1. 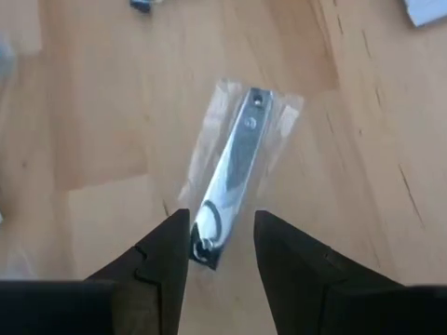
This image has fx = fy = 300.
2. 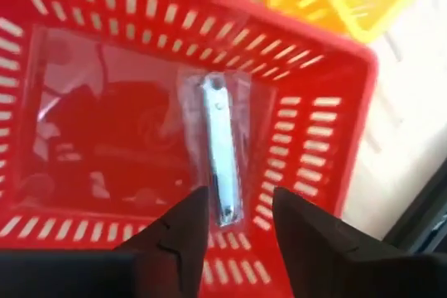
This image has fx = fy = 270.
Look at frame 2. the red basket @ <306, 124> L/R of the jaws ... right
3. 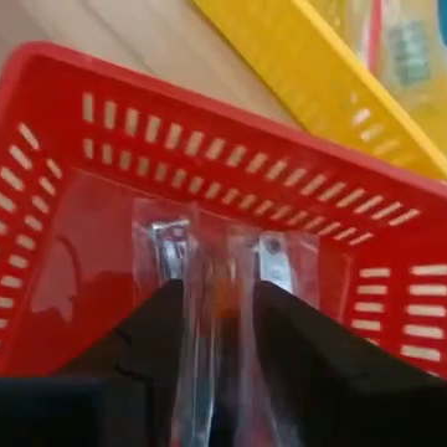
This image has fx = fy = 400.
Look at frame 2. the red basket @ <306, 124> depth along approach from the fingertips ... 3 centimeters
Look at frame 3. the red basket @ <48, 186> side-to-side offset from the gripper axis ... 6 centimeters left
